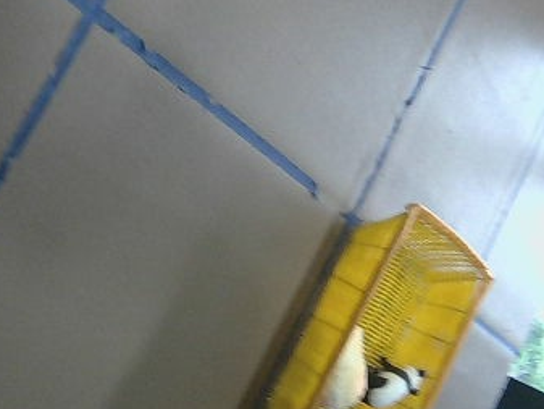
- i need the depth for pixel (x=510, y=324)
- 1.318 meters
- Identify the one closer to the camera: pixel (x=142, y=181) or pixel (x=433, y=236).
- pixel (x=142, y=181)
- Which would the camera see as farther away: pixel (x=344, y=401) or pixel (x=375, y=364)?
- pixel (x=375, y=364)
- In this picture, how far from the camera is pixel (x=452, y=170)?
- 0.925 meters
